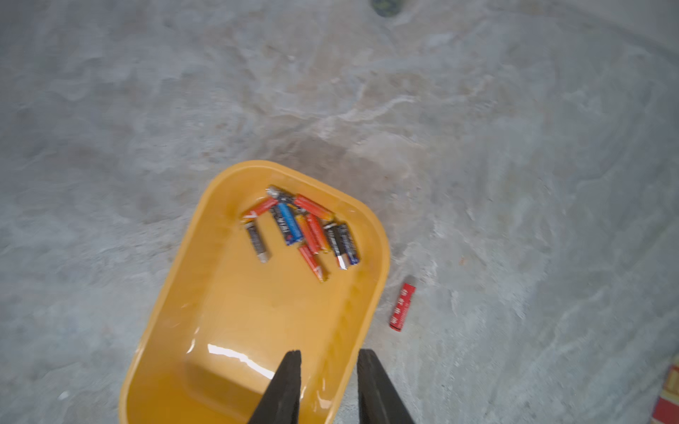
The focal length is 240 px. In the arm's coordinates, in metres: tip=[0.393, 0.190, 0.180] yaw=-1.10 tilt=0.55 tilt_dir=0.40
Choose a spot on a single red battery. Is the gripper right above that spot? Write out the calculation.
Single red battery: pixel (402, 306)
Where the gripper would land: (324, 288)
Error right in the image ≈ 0.085 m
Error up in the image ≈ -0.016 m
Image right, in the arm's axes = (cos(yaw), sin(yaw)) = (cos(-1.10), sin(-1.10)) = (0.454, -0.891)
Image up, in the arm's axes = (-sin(yaw), cos(yaw)) = (0.891, 0.454)
Move = error right · image right + error up · image up = 0.085 · (0.454, -0.891) + (-0.016) · (0.891, 0.454) = (0.024, -0.083) m
Target = tip + move = (0.393, 0.190) + (0.024, -0.083) = (0.417, 0.107) m
Length of the move = √(0.024² + (-0.083)²) = 0.086 m
Lined up (within 0.02 m)? 0.086 ≥ 0.02, so no
